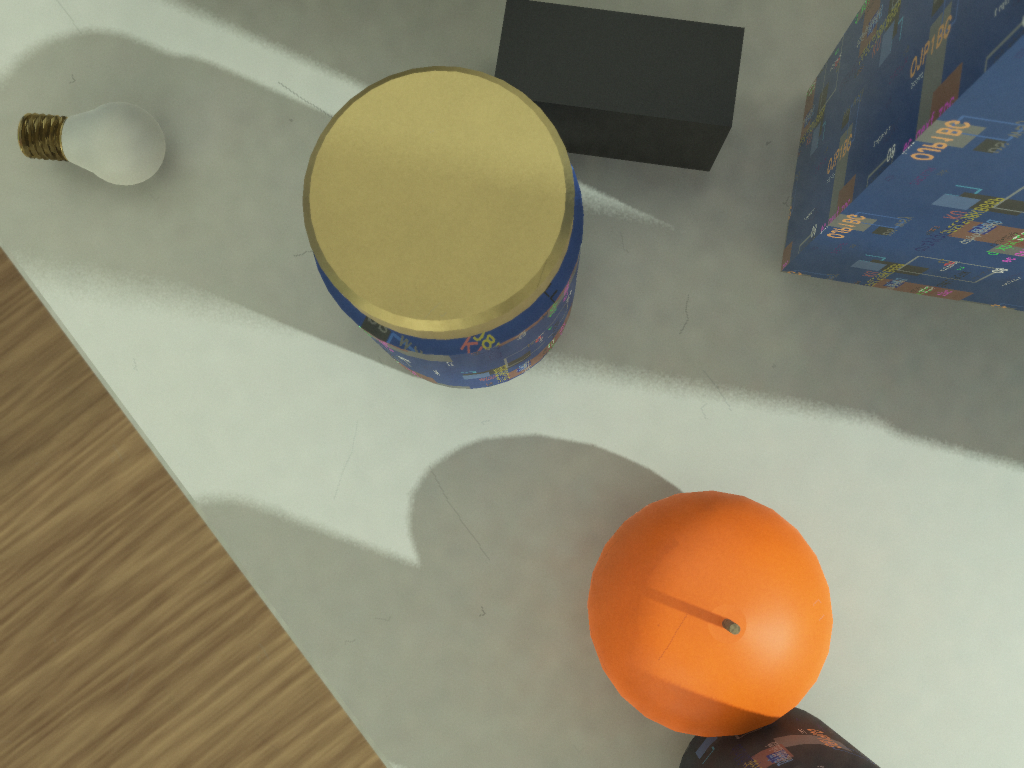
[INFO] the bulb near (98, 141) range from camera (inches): 11.8
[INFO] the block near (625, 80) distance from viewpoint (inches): 11.1
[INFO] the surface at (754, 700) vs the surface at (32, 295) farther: surface at (32, 295)
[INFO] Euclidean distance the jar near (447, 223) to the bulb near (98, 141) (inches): 5.5
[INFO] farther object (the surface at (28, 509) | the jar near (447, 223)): surface at (28, 509)
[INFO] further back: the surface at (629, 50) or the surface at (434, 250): surface at (629, 50)
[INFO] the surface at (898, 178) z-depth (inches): 8.6
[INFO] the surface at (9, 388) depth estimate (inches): 44.8
